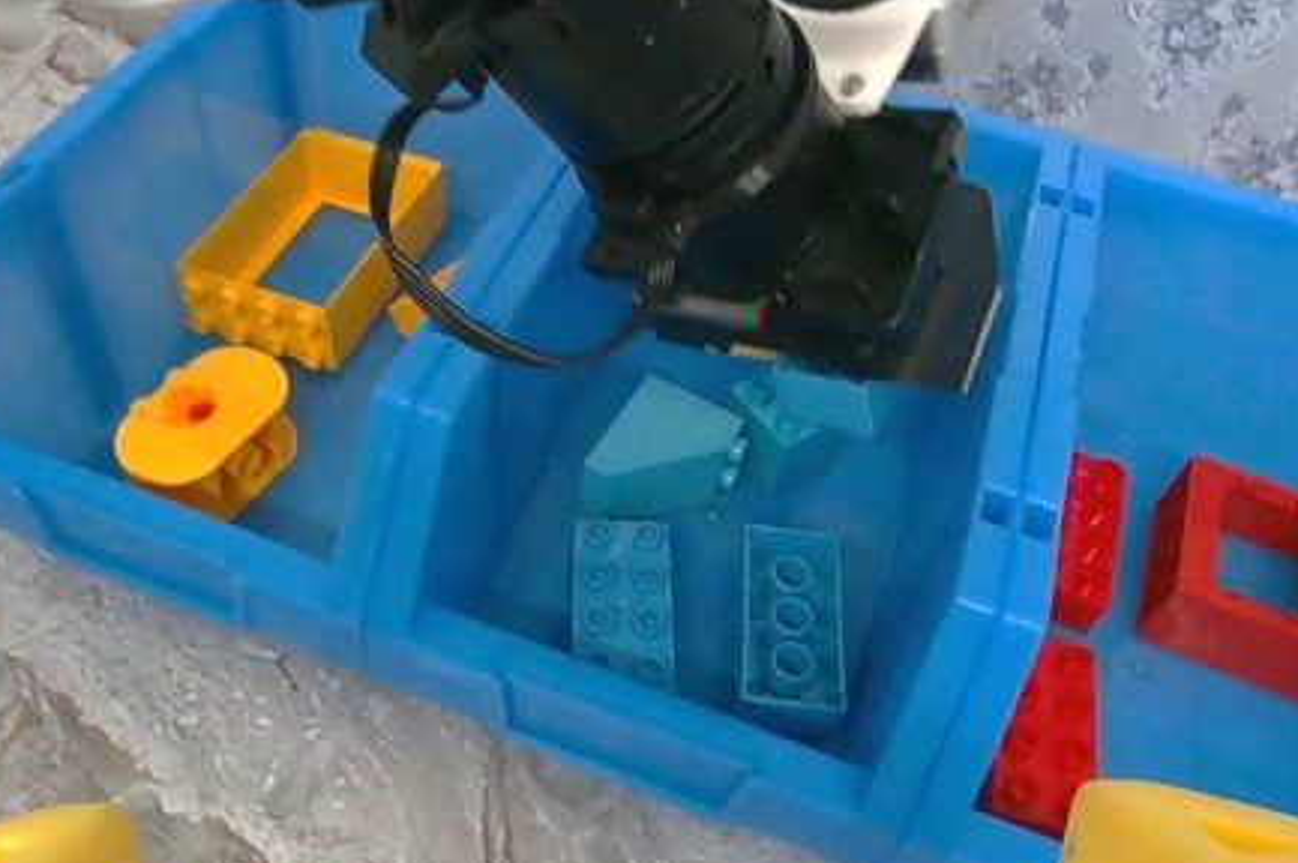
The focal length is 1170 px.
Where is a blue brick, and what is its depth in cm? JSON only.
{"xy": [622, 621], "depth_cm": 36.5}
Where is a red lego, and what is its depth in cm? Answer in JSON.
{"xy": [1293, 657], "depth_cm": 37.8}
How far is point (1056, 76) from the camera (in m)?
0.537
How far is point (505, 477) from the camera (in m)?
0.363
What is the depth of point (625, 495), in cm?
39.6
